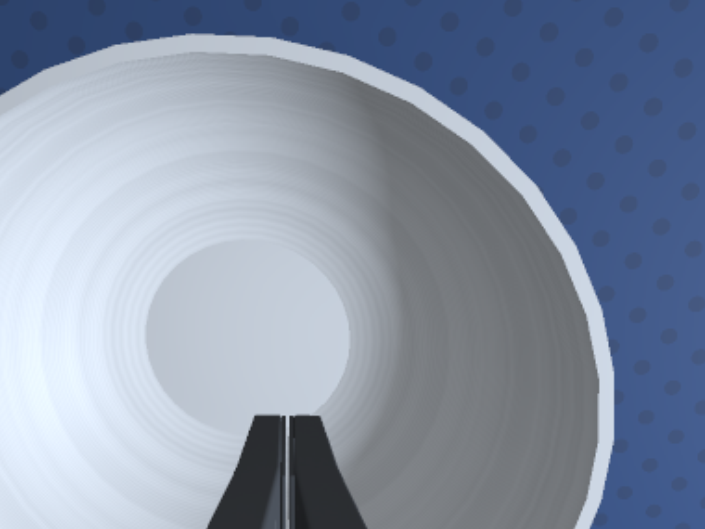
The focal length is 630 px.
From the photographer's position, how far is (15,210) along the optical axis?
0.14 metres

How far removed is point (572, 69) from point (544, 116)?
0.01 metres

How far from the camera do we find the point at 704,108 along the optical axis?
193 mm

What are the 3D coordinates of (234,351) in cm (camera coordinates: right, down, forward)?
(-3.7, 2.8, 19.2)

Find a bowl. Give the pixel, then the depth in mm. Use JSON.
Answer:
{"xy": [195, 307], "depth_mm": 188}

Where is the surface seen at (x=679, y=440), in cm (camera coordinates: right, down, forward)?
(10.4, 5.7, 21.5)

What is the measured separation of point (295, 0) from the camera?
0.580ft

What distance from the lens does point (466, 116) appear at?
7.38 inches

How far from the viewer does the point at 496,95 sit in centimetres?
18.7

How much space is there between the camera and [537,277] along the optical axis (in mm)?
142

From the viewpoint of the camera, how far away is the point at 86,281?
175mm

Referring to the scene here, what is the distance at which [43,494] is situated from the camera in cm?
16.6
